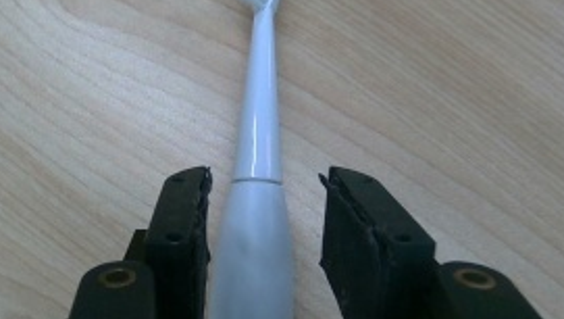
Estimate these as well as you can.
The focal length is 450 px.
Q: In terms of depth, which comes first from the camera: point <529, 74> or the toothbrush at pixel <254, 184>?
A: The toothbrush at pixel <254, 184>.
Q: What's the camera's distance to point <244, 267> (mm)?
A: ~127 millimetres.
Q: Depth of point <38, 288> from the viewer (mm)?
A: ~135 millimetres.
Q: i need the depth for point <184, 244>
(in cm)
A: ~7.2 centimetres.
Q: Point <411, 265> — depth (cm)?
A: ~7.4 centimetres.
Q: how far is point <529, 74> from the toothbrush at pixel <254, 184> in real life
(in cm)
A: ~10.4 centimetres.
